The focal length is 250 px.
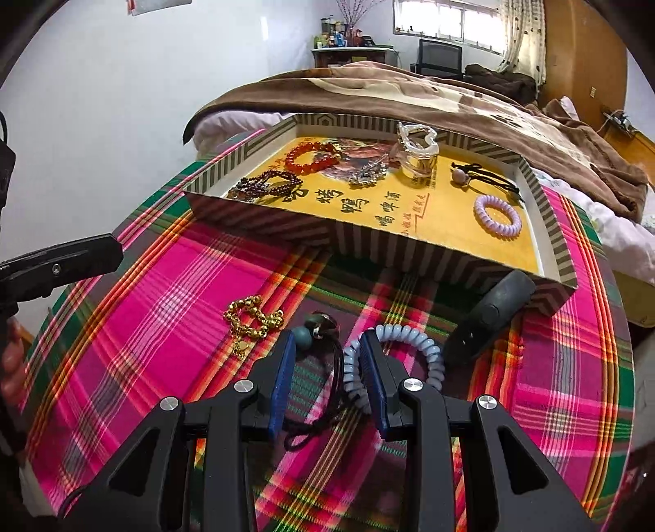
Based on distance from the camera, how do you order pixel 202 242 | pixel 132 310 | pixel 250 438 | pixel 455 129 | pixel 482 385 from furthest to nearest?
1. pixel 455 129
2. pixel 202 242
3. pixel 132 310
4. pixel 482 385
5. pixel 250 438

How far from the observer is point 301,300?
156 mm

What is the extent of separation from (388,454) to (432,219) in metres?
0.173

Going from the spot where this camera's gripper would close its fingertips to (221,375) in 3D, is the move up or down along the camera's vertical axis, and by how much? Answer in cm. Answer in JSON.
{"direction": "down", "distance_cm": 2.1}

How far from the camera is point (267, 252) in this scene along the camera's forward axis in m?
0.186

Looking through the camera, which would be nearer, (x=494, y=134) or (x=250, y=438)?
(x=250, y=438)

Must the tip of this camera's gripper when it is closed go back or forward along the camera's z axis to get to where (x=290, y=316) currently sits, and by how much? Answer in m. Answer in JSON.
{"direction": "forward", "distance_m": 0.020}

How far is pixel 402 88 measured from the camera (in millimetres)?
722

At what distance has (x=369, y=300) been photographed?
0.154m

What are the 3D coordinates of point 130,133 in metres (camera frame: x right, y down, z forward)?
(-0.967, -0.699, 0.812)

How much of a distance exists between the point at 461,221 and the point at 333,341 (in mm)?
149

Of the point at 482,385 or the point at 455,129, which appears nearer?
the point at 482,385

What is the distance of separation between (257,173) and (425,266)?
0.216 metres

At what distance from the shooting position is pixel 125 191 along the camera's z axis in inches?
36.53

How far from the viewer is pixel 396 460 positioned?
3.66 inches

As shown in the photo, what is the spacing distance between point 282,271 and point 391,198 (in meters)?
0.117

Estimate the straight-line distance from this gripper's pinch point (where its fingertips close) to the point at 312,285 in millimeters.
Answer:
47

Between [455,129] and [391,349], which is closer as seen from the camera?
[391,349]

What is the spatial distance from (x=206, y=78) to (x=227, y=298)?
5.311ft

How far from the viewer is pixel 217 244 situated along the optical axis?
196mm

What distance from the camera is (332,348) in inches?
5.27

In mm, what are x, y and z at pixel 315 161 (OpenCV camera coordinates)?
(-12, -129, 267)

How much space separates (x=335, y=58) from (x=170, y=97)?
1745mm

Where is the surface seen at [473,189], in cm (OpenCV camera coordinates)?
(15.5, -9.0, 22.2)

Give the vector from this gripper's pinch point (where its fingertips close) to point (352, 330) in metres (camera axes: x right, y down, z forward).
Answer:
(0.014, -0.005, 0.012)

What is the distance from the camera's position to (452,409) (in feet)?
0.222

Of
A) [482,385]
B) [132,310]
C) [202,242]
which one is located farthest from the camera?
[202,242]
